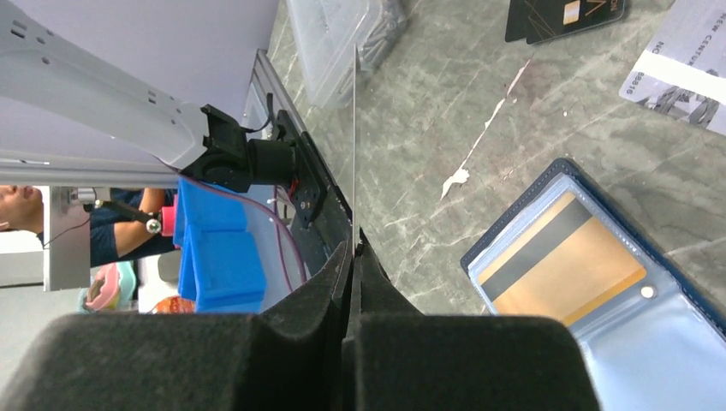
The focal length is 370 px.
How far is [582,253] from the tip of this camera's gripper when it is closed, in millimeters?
126

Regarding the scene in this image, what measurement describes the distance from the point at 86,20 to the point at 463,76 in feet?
1.957

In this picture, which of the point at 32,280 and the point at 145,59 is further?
the point at 32,280

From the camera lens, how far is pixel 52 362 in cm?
3.0

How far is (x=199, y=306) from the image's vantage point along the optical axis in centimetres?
58.2

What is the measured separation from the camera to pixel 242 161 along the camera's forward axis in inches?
17.80

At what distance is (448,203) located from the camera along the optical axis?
11.44 inches

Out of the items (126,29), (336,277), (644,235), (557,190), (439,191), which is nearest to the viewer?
(336,277)

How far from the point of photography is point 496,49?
253 millimetres

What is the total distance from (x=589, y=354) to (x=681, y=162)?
0.104 metres

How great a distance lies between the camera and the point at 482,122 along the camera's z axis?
26.3 centimetres

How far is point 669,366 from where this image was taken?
0.160 m

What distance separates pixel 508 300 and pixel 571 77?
136 mm

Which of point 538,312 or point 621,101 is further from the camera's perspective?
point 538,312

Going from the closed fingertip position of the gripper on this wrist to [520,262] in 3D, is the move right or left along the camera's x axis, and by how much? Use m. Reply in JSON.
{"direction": "right", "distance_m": 0.097}

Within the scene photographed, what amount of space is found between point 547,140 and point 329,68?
22.7 centimetres

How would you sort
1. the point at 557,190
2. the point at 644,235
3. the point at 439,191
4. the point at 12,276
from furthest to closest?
1. the point at 12,276
2. the point at 439,191
3. the point at 557,190
4. the point at 644,235

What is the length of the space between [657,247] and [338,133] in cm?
33.4

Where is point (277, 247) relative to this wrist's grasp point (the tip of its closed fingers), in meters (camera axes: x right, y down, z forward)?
(-0.142, 0.052, 0.446)

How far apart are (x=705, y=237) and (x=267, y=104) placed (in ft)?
1.971

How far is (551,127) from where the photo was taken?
0.219 meters

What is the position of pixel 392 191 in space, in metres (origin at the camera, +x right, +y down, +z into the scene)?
(0.021, -0.012, 0.350)

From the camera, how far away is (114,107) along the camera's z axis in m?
0.342

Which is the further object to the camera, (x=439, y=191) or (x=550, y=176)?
(x=439, y=191)

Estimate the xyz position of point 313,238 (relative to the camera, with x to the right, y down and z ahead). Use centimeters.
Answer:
(-7.2, 4.5, 47.9)

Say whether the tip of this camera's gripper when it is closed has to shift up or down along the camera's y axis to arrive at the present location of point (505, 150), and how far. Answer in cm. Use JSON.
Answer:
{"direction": "up", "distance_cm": 5.4}

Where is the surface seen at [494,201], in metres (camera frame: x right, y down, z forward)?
(0.085, -0.001, 0.254)
